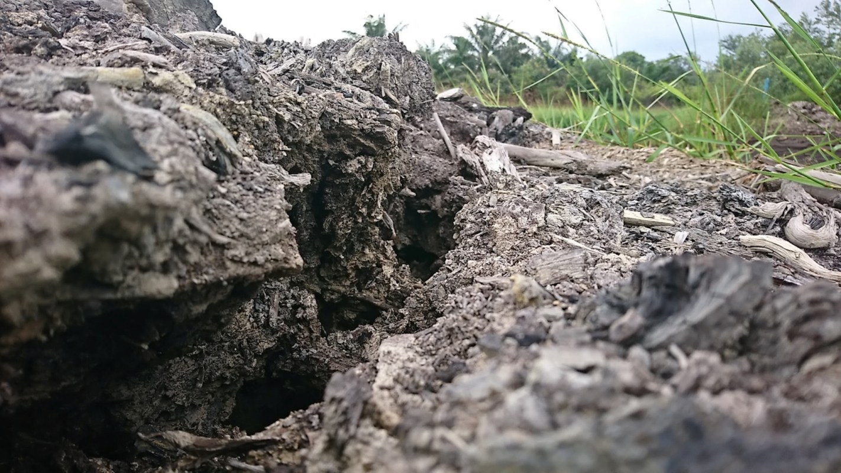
Looking through the camera, the wood fragment in soil at (565, 159) is about 58 cm away.
Looking through the camera, the twig at (445, 135) is about 55 cm away.
Looking through the camera, the surface at (565, 405) is about 20 cm away.
Looking through the camera, the surface at (122, 162) is about 22 cm away.
Looking through the camera, the surface at (89, 159) is about 22 cm away.
Looking through the camera, the surface at (378, 255) is about 43 cm away.
